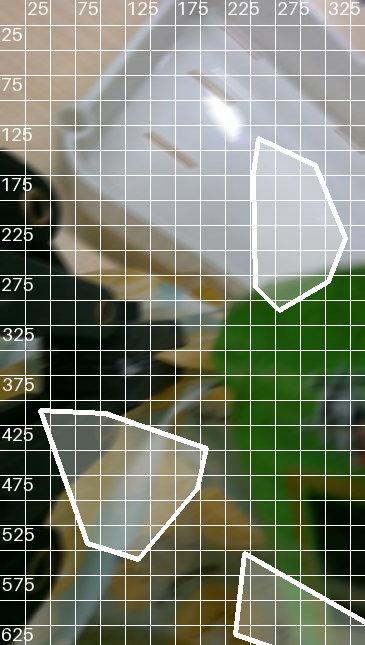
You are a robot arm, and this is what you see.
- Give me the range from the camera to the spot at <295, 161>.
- 0.245m
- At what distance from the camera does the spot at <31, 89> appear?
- 0.180m
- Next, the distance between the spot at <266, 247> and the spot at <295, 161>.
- 0.077m
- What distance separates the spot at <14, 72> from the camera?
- 0.178m
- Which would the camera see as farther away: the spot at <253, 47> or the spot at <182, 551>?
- The spot at <253, 47>
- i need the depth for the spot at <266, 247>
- 0.223m
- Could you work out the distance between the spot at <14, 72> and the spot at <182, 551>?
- 0.265m
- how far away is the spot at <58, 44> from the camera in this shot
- 0.190m
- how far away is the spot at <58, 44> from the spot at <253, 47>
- 0.143m
